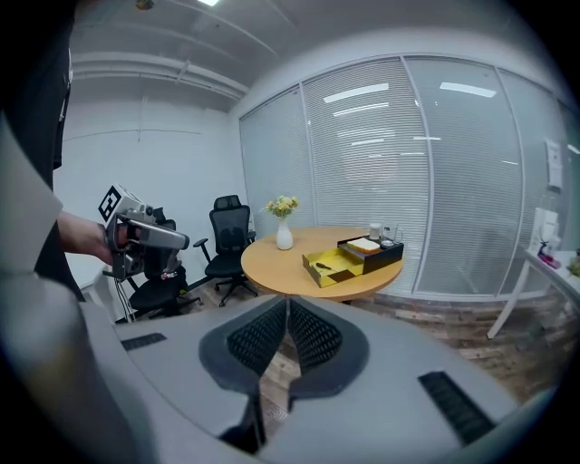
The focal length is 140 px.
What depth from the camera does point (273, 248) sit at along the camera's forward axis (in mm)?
871

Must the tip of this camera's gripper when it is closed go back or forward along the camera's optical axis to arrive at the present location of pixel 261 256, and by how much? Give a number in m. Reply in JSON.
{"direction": "forward", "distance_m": 0.669}

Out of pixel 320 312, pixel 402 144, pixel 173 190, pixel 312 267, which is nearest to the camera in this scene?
pixel 320 312

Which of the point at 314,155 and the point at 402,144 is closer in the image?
the point at 402,144

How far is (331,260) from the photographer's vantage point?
0.63 meters

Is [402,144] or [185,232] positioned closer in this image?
[402,144]

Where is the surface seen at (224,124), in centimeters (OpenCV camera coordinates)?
(-109.8, -172.3, 179.6)

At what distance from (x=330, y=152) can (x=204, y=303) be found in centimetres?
215.9

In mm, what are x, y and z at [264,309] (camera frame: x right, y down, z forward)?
(-17, 50, 77)

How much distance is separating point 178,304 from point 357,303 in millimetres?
1889

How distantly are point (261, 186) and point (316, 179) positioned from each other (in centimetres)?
81.8

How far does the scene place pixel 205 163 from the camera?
164.5 cm

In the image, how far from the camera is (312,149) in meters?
1.30

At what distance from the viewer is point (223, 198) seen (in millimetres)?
1607

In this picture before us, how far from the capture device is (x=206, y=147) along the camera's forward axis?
5.314 ft

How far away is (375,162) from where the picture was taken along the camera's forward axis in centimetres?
100.9

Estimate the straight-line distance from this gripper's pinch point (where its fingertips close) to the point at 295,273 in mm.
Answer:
480

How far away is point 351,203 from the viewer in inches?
48.50

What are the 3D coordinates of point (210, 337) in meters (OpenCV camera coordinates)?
(-0.033, 0.045, 0.043)

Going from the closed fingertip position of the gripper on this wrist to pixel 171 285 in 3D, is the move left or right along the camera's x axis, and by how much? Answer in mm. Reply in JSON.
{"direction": "left", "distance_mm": 1070}

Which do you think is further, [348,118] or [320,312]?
[348,118]

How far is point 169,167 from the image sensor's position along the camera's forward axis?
126.4 cm

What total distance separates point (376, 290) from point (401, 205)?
37.37 inches

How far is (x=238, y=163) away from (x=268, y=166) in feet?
1.96

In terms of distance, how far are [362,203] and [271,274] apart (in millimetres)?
1049

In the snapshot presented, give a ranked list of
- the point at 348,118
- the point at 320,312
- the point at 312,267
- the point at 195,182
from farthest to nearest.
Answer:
1. the point at 195,182
2. the point at 348,118
3. the point at 312,267
4. the point at 320,312

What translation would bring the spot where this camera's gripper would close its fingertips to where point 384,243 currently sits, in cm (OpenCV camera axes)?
(44.7, 1.4, 46.1)
